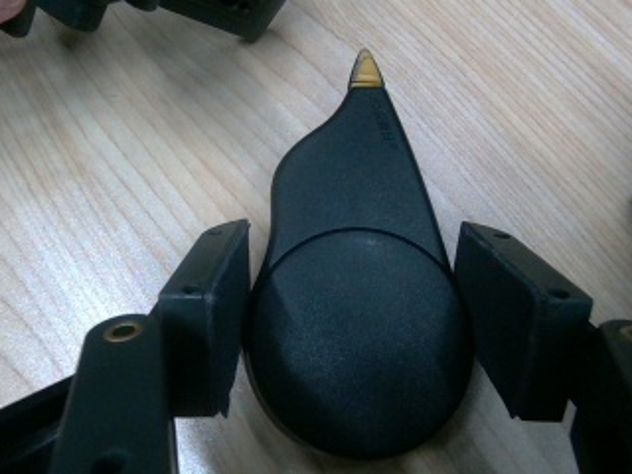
The range from the camera to pixel x=157, y=346 is six centimetres.
The range from the camera to pixel x=81, y=230 is eleven centimetres.
The range from the camera to pixel x=516, y=344 is seven centimetres.
